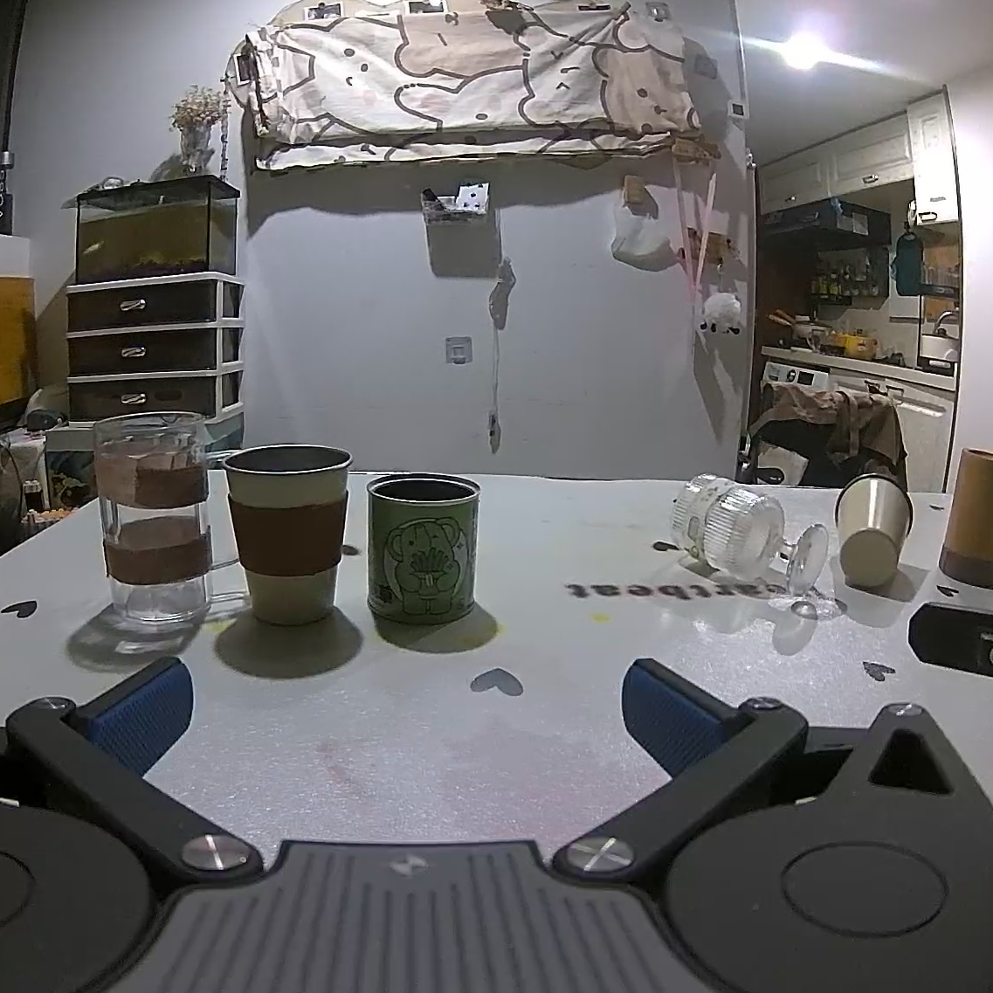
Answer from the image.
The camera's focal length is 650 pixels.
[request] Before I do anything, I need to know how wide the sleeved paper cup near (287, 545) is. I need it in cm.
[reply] 7 centimeters
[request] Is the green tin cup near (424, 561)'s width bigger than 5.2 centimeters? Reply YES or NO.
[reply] YES
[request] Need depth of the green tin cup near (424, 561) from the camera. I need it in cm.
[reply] 40 centimeters
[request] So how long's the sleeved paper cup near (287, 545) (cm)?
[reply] 12 centimeters
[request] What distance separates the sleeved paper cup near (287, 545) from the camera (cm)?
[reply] 38 centimeters
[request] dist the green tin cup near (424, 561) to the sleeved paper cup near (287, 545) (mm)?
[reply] 85 millimeters
